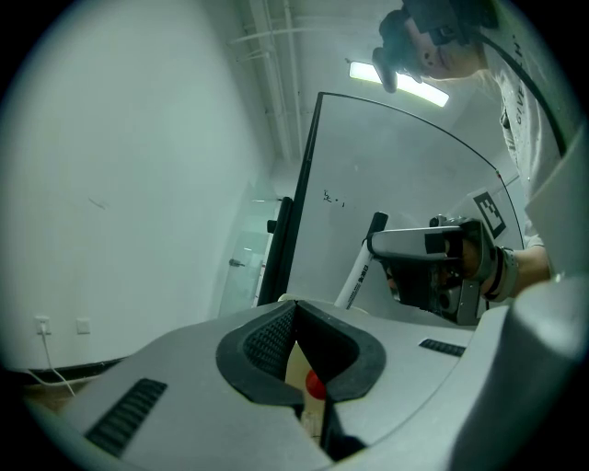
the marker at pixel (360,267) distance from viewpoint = 14 cm
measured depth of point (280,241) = 23 cm
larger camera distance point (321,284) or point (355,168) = Point (355,168)
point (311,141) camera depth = 32 cm
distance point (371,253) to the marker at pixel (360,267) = 2 cm
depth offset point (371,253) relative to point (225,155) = -124 cm
